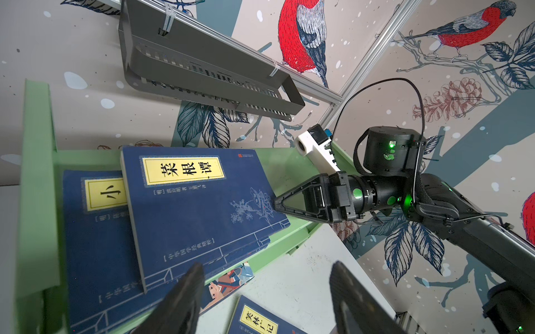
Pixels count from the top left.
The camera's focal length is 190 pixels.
If a list named the navy book at (199,194) as the compact one and the yellow label at (164,169) as the bulky one, would the list contain an error? Answer: Yes
If you kept only the pixel columns with index below width / 2, would the yellow label at (164,169) still be visible? Answer: Yes
Which would need the smaller protective sleeve, the navy book at (199,194) or the yellow label at (164,169)? Answer: The yellow label
